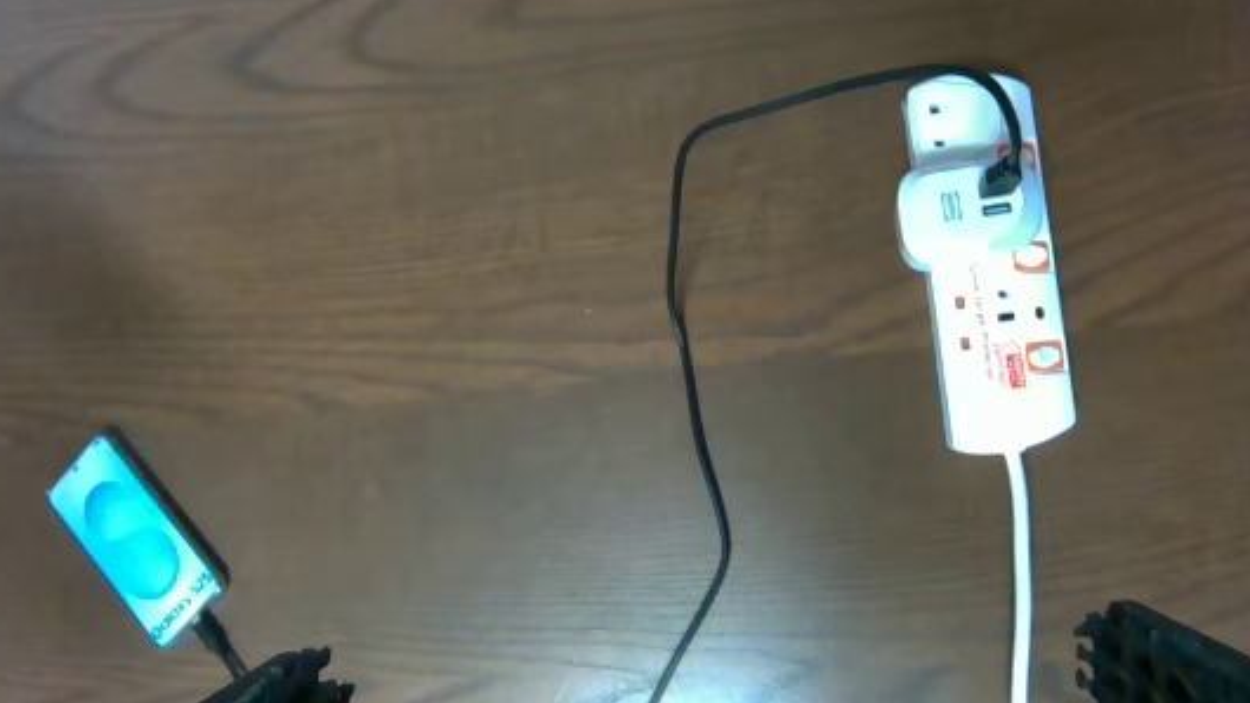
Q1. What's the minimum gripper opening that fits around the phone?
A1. 71mm

